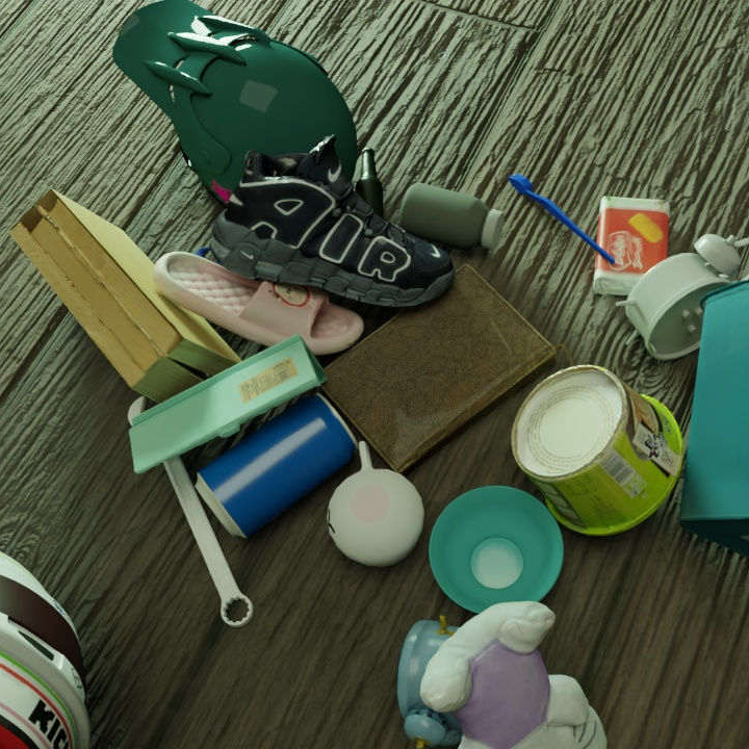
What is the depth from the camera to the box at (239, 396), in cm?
91.6
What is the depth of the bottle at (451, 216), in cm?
105.8
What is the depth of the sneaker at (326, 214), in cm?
96.4
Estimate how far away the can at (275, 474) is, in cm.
92.4
